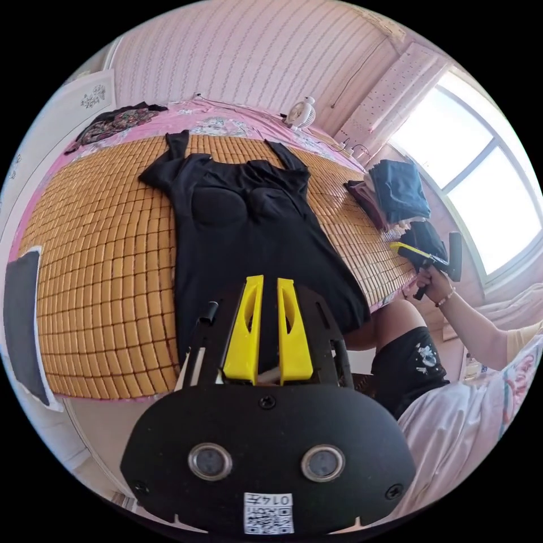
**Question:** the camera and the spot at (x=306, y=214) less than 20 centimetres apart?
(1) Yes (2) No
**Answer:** (2)

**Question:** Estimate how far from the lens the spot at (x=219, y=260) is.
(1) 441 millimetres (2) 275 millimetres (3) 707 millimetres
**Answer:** (2)

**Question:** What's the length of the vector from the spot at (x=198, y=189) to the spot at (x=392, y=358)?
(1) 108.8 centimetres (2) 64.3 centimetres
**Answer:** (2)

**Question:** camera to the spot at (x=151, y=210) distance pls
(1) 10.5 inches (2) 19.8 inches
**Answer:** (1)

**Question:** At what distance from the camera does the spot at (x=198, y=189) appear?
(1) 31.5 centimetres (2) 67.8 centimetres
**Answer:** (1)

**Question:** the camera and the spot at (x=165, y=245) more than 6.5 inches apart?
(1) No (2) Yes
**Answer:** (2)

